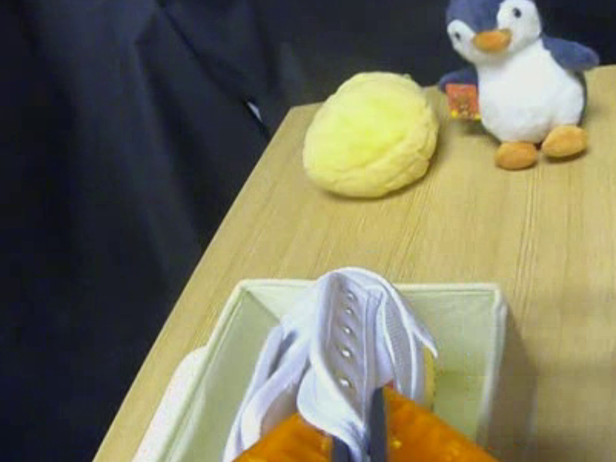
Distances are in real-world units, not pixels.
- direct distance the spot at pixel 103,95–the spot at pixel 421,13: 0.628 meters.
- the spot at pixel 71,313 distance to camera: 0.943 meters.
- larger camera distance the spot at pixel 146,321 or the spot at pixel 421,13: The spot at pixel 146,321.
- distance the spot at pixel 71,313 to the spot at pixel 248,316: 0.753 meters.
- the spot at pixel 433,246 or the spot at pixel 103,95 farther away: The spot at pixel 103,95.
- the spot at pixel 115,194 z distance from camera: 0.990 meters.
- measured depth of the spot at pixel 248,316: 0.348 meters.
